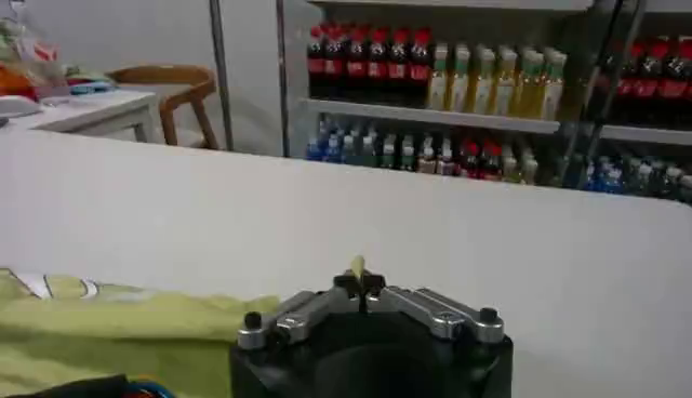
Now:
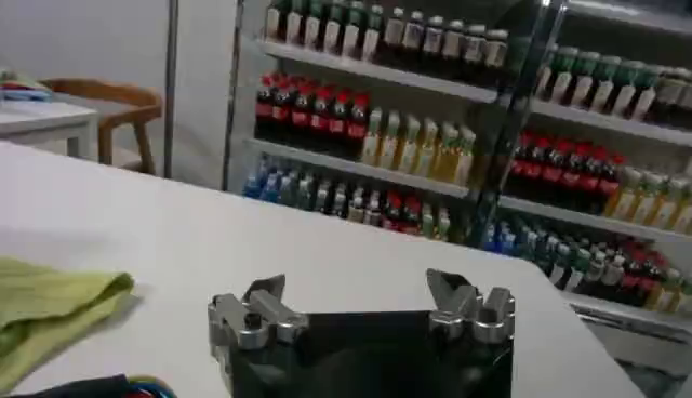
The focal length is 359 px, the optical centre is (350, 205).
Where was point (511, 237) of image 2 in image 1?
[617, 173]
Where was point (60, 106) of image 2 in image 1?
[121, 94]
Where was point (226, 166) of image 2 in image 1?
[285, 133]
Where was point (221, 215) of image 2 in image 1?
[288, 186]
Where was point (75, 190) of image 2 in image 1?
[138, 176]
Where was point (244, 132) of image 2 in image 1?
[299, 93]
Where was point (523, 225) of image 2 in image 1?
[631, 157]
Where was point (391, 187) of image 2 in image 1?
[466, 132]
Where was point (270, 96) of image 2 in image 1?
[321, 49]
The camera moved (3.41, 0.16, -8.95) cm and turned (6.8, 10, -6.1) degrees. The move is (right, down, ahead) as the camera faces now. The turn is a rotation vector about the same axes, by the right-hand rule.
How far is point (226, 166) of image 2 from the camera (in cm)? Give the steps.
Match in image 1: (285, 133)
Lens distortion: small
Without the rotation = (285, 133) rotated by (-6.8, -10, 6.1) degrees = (226, 164)
Shift in y = 164 - 166 = -2 px, too small to triangulate
Estimated depth ≈ 134.2 cm
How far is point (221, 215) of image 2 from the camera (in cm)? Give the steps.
Match in image 1: (288, 186)
Lens distortion: small
Without the rotation = (288, 186) rotated by (-6.8, -10, 6.1) degrees = (221, 219)
Shift in y = 219 - 215 = 4 px, too small to triangulate
Estimated depth ≈ 59.8 cm
